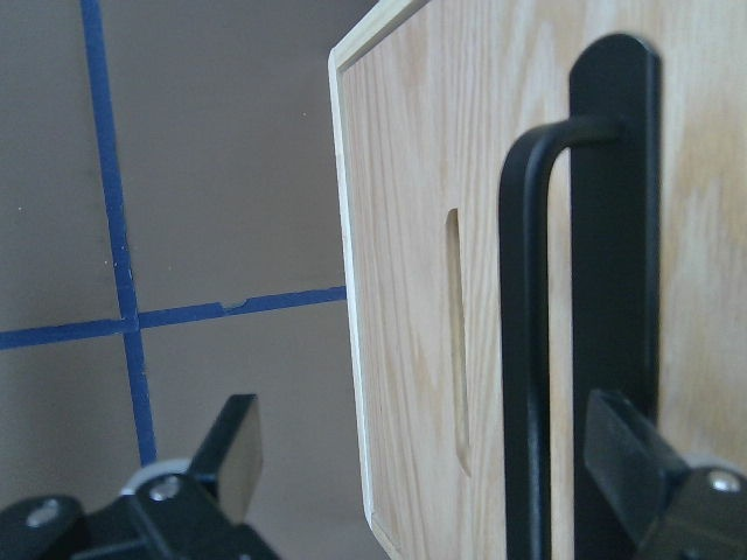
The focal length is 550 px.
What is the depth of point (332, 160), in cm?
36.9
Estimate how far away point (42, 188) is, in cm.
30.9
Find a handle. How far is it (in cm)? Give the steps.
Position in the image: (611, 131)
Endpoints: (500, 296), (656, 297)
Size in pixels = √((656 − 500)² + (297 − 296)²) = 156 px
True size ≈ 4.1 cm
Depth = focal length × true size ÷ size in pixels = 550 × 4.1 ÷ 156 = 14.5 cm
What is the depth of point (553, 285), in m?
0.18
